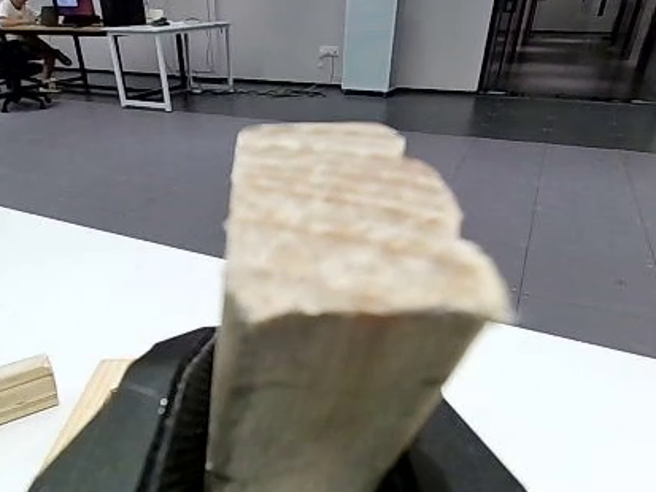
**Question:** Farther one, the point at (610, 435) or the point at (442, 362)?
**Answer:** the point at (610, 435)

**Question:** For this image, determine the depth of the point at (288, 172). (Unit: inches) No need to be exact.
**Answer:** 3 inches

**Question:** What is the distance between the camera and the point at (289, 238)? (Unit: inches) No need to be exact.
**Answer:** 2 inches

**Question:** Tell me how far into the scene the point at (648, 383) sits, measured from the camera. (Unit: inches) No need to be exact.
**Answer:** 13 inches

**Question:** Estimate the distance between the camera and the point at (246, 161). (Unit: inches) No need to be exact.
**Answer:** 3 inches

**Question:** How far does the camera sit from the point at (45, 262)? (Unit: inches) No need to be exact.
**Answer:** 18 inches

